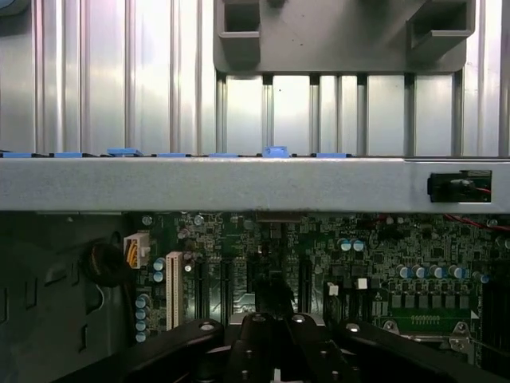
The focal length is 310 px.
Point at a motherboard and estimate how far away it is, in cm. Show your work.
Position in the image: (408, 274)
Edges: (136, 282), (482, 290)
Size in pixels = sqrt((482 - 136)^2 + (290 - 282)^2) = 346 px
Physical size: about 27.3 cm
Distance = focal length * physical size / size in pixels = 310 * 27.3 / 346 = 24.5 cm
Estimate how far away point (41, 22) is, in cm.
27.0
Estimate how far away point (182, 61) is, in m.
0.267
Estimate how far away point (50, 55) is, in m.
0.270
